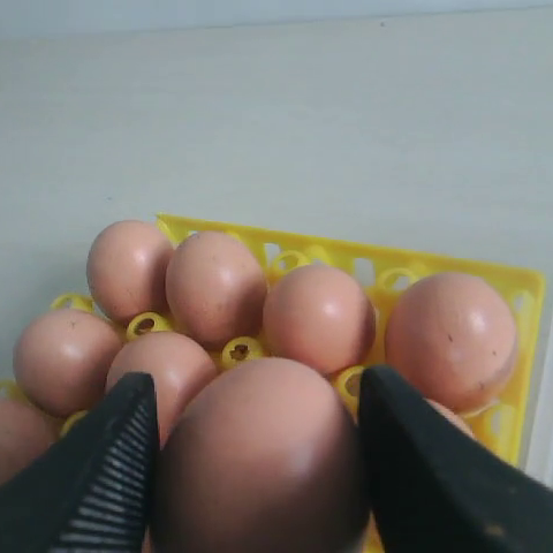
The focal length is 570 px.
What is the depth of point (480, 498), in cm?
7.0
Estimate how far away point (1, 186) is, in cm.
40.4
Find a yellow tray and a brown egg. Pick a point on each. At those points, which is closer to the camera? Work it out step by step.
Yellow tray: at (385, 271), depth ≈ 21.9 cm
Brown egg: at (263, 471), depth ≈ 9.1 cm
Comparison: 9.1 < 21.9
Closer to the camera: brown egg
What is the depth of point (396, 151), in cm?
32.8
